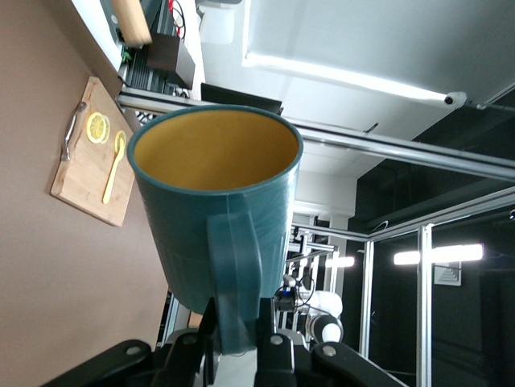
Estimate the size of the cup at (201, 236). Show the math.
Real span ~ 10.9 cm
Endpoints: (190, 308), (222, 105)
Apparent span = sqrt((222 - 190)**2 + (308 - 105)**2) = 206 px
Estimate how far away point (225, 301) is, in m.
0.115
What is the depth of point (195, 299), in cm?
15.2
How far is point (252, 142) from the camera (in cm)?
17.8
